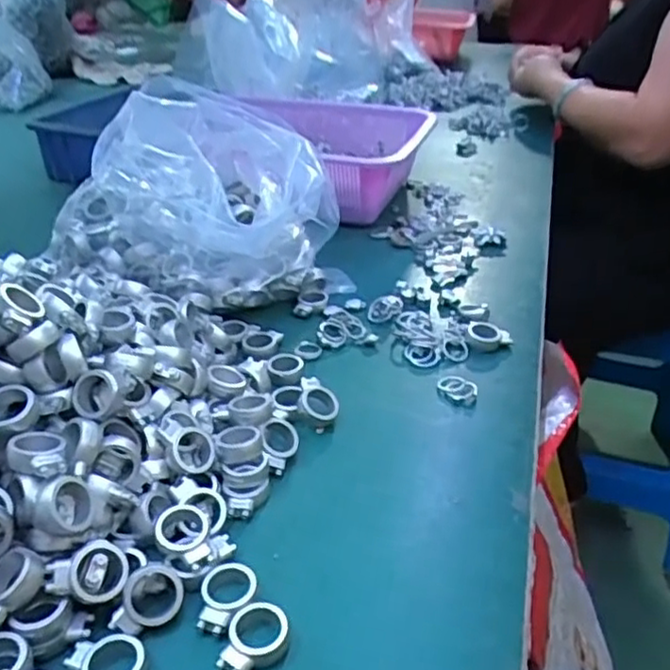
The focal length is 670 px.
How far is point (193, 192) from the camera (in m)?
0.47
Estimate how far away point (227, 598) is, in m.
0.31
